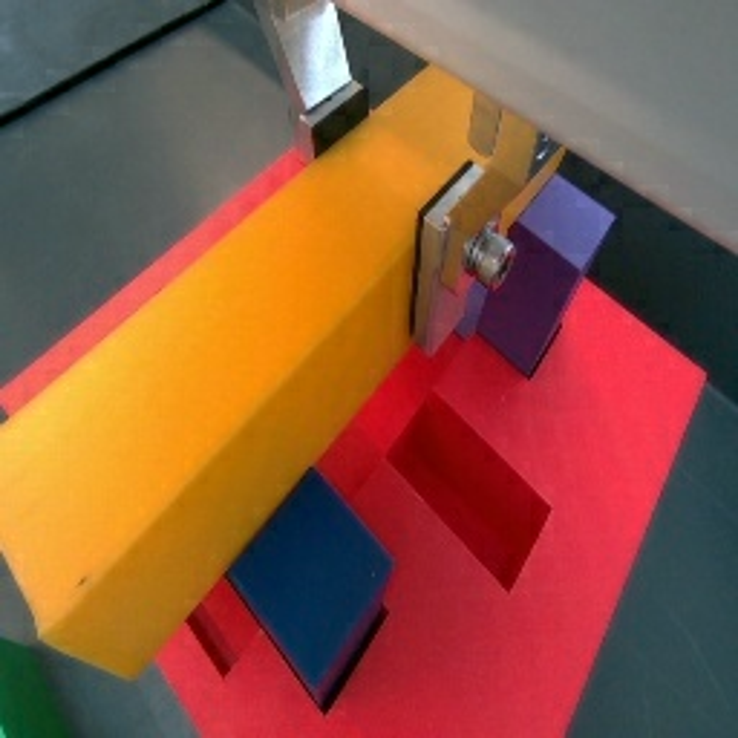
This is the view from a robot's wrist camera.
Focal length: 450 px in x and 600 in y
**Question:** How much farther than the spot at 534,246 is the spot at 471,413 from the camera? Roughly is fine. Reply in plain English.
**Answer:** Measured from the camera, the spot at 471,413 sits behind the spot at 534,246 by 3 cm.

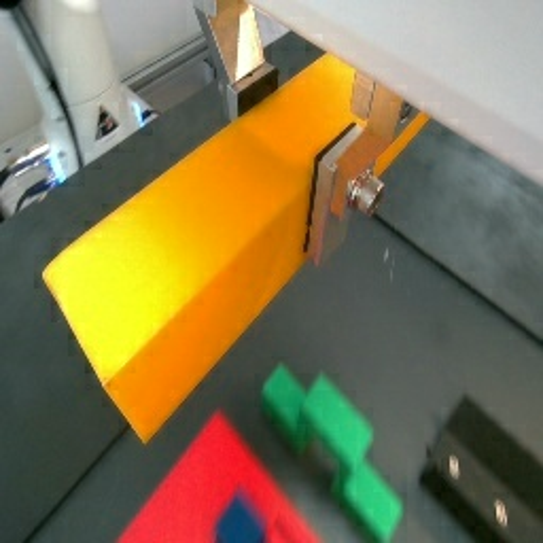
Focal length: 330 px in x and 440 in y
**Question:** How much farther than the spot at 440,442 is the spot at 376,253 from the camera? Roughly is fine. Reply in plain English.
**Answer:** Measured from the camera, the spot at 376,253 sits behind the spot at 440,442 by 14 cm.

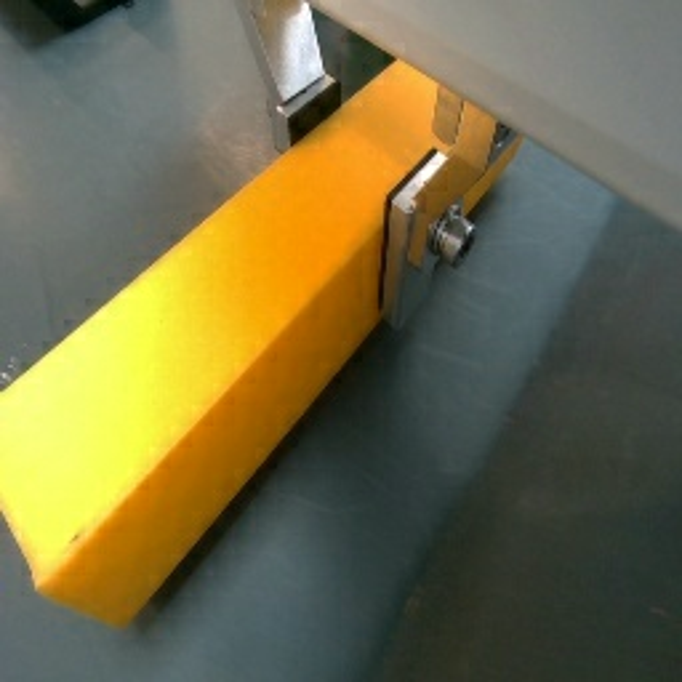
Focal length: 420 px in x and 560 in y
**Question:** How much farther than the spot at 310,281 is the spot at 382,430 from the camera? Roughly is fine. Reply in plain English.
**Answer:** Measured from the camera, the spot at 382,430 sits behind the spot at 310,281 by 4 cm.

